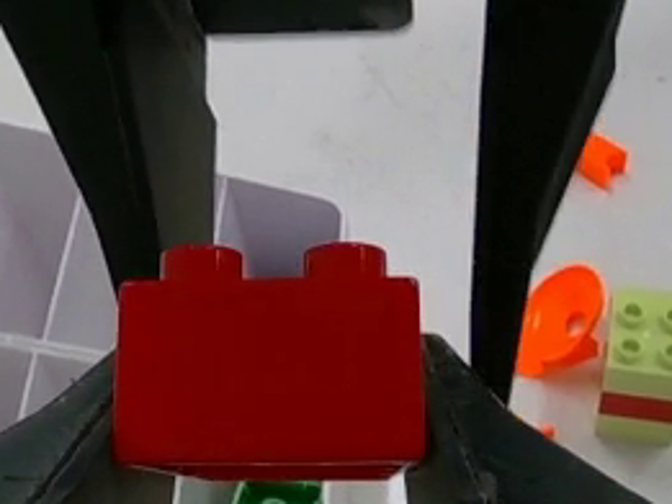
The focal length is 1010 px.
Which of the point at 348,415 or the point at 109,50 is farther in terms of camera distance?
the point at 109,50

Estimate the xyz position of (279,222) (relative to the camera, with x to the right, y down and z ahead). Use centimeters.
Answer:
(-2.5, -1.3, 44.3)

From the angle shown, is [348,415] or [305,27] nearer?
[348,415]

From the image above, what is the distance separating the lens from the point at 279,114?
56.0 cm

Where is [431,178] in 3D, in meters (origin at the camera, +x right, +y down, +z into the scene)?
(0.049, -0.038, 0.520)

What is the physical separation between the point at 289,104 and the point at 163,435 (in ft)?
1.550

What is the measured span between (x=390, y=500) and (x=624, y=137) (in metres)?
0.230

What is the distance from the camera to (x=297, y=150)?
21.35 inches

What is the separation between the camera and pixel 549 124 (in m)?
0.134

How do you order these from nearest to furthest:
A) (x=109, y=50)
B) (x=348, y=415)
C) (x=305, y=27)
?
(x=348, y=415) < (x=109, y=50) < (x=305, y=27)

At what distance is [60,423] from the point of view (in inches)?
4.11

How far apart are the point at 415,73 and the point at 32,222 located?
235 millimetres

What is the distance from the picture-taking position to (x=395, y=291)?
10.7 centimetres

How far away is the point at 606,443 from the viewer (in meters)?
0.425

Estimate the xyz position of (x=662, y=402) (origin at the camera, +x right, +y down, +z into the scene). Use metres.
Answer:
(0.127, 0.059, 0.393)

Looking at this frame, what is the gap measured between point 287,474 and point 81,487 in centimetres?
3.2

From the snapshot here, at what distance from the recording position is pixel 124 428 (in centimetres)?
10.7

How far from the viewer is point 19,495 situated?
8.6 cm

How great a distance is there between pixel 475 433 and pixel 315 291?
0.072 ft

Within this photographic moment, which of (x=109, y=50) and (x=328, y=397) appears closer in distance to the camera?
(x=328, y=397)

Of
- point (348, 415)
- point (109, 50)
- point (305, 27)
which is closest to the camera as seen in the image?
point (348, 415)

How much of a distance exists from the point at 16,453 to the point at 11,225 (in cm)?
35.1

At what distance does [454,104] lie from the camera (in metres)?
0.550
